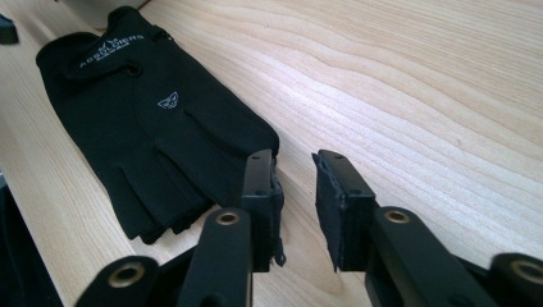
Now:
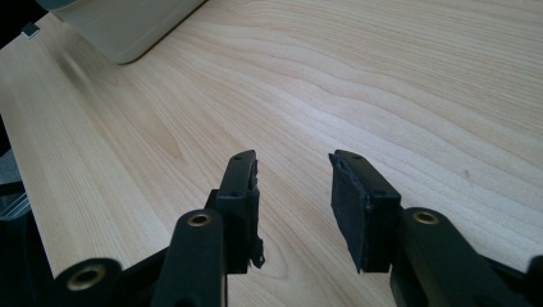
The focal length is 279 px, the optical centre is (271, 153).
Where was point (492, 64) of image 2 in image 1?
[483, 40]
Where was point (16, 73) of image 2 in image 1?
out of view
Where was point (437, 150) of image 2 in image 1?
[432, 120]
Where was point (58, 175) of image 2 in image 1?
[35, 147]
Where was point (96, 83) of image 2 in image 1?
hidden
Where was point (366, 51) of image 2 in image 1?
[363, 24]
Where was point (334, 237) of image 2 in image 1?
hidden
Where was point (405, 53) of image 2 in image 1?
[401, 26]
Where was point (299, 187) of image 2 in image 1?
[298, 156]
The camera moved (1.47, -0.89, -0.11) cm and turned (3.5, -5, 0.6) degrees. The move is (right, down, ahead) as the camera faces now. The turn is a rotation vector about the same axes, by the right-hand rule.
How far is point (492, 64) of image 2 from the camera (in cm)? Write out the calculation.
Same point in image 1: (483, 40)
Lens distortion: small
With the camera's turn undone = (483, 40) rotated by (-3.5, 5, -0.6) degrees = (517, 49)
Shift in x = 517 − 492 = 25 px
Pixels from centre = 517 − 271 = 246 px
Depth = (focal length × move right − pixels from centre × move ahead) / shift = (279 × 1.47 − 246 × (-0.11)) / 25 = (410.13 − (-27.06)) / 25 = 437.19 / 25 = 17.5 cm
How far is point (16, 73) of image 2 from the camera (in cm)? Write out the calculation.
Same point in image 1: out of view, so can't triangulate
Estimated depth ≈ 38.1 cm
